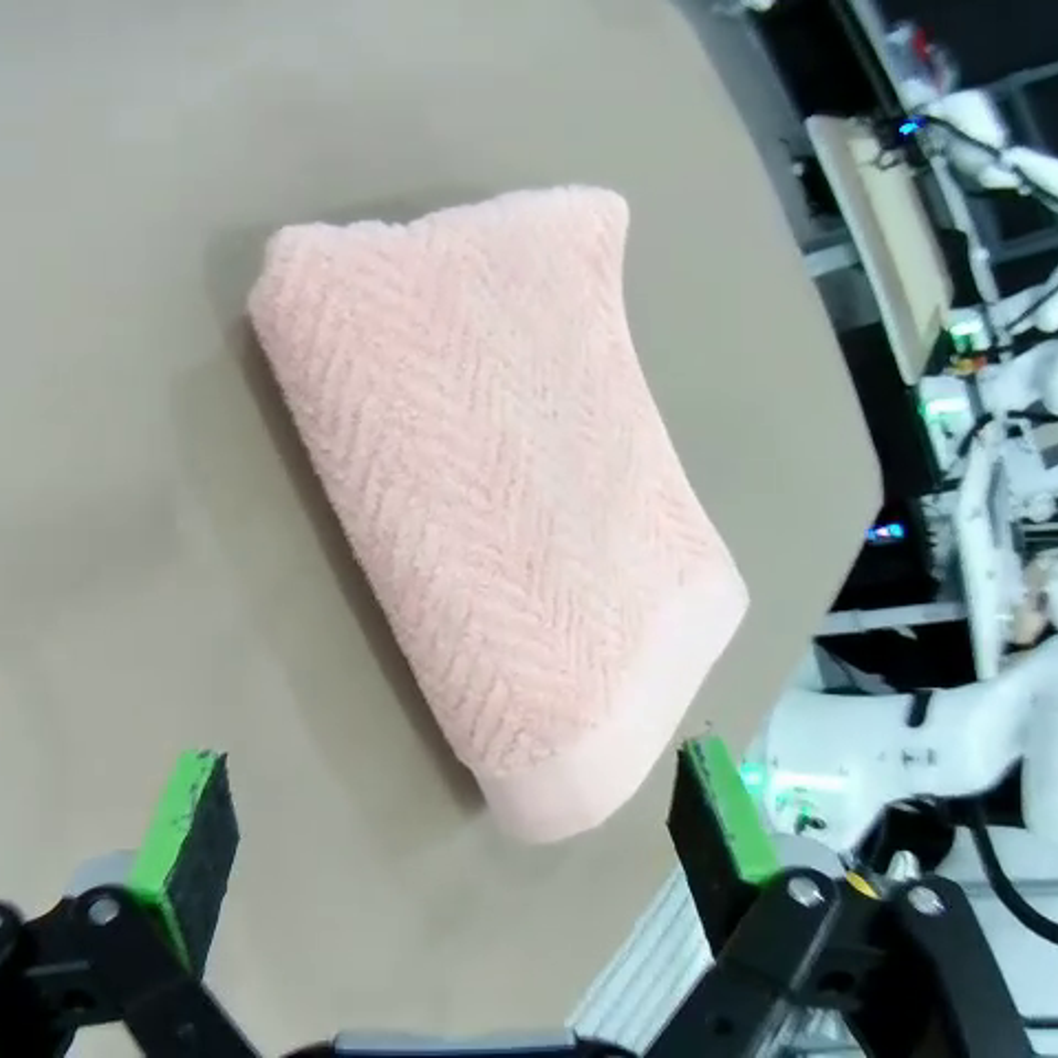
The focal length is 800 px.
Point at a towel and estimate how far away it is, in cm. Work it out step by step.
Pixel: (490, 499)
Edges: (424, 217), (611, 814)
Span in the image = sqrt((611 - 424)^2 + (814 - 217)^2) = 626 px
Physical span ≈ 24.7 cm
Distance = focal length * physical span / span in the image = 800 * 24.7 / 626 = 31.6 cm
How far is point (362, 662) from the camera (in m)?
0.314
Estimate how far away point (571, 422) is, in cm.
33.9
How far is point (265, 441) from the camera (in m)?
0.300
